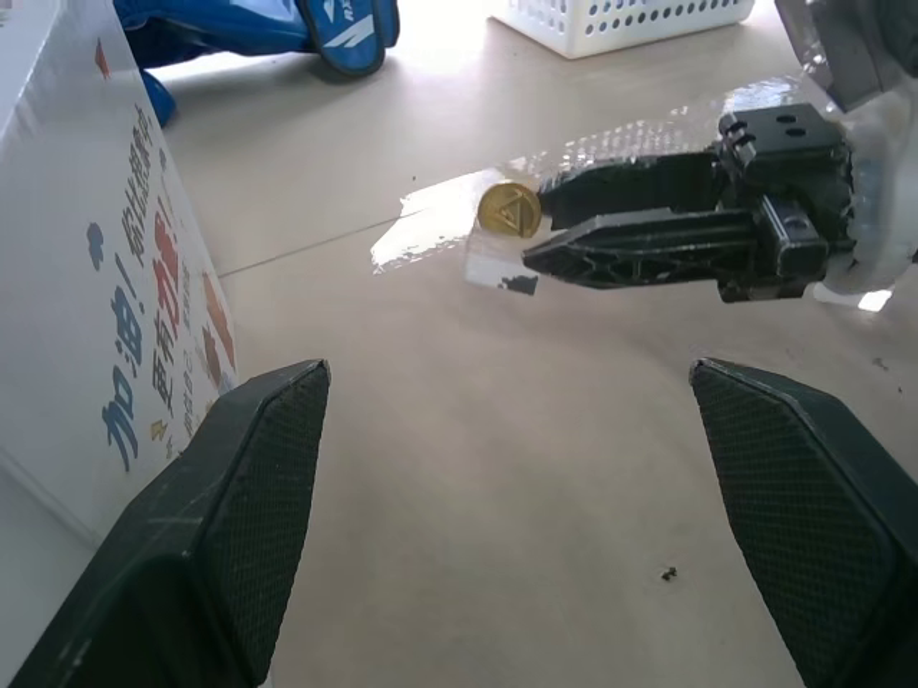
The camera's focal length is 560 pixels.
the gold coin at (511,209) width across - 0.025 m.
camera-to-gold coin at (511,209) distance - 0.224 m.
